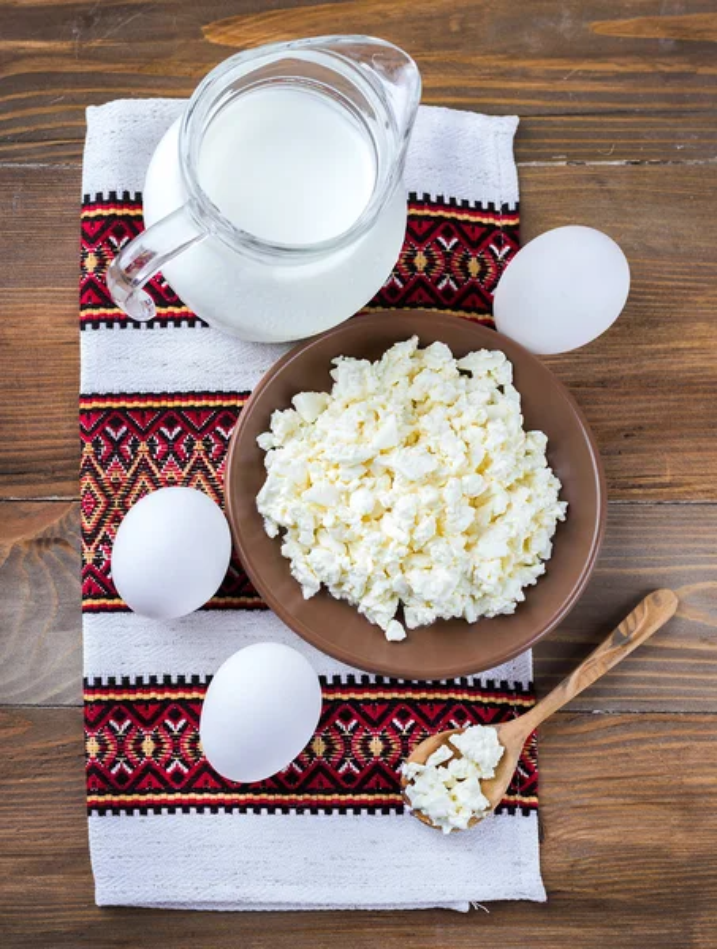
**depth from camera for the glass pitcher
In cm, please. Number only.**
56.5

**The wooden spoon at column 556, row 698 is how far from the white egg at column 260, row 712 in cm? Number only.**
13.9

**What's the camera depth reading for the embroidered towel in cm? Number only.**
65.3

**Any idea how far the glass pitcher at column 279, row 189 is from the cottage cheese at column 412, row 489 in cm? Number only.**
13.3

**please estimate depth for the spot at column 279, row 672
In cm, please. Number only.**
59.9

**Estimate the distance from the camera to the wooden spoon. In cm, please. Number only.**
65.2

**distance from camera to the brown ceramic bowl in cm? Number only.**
63.1

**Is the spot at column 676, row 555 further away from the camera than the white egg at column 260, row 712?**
Yes

